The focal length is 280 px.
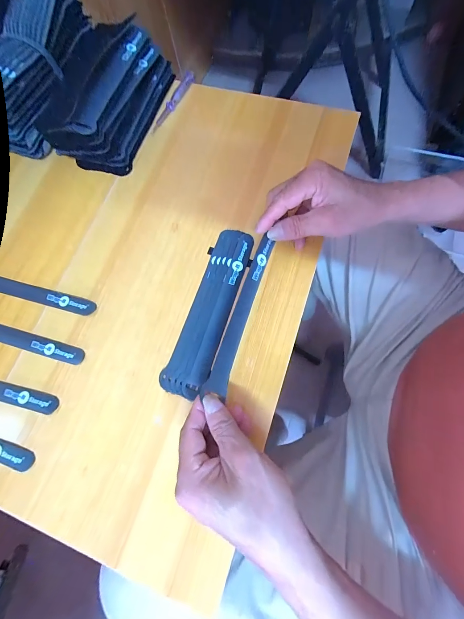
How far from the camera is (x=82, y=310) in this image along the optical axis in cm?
34.5

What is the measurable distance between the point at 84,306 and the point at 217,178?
25.8 centimetres

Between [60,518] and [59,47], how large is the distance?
553mm

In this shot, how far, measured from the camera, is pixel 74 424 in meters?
0.318

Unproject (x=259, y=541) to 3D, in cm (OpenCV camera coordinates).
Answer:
(1.8, 15.3, 19.8)

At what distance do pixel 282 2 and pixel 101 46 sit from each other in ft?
1.875

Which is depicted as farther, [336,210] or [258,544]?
[336,210]

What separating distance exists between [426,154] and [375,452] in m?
0.875

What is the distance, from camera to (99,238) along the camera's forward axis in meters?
0.363

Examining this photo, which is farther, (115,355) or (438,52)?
(438,52)

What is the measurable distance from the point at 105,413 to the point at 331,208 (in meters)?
0.318

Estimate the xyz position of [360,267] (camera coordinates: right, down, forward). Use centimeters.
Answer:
(17.9, -6.0, 39.0)

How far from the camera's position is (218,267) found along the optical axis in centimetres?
34.1

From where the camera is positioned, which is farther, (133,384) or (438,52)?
(438,52)

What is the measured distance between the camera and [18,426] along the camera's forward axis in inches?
12.67

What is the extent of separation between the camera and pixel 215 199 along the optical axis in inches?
15.89

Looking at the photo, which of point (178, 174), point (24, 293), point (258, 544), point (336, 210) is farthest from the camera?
point (178, 174)

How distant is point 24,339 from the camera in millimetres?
346

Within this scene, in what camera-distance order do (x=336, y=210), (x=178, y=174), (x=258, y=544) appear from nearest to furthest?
(x=258, y=544) → (x=336, y=210) → (x=178, y=174)

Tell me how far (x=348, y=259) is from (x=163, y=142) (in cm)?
31.9

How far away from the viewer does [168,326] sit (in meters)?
0.335

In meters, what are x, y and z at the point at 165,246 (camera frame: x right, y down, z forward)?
(-0.084, -0.081, 0.353)

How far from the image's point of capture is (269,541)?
0.197m
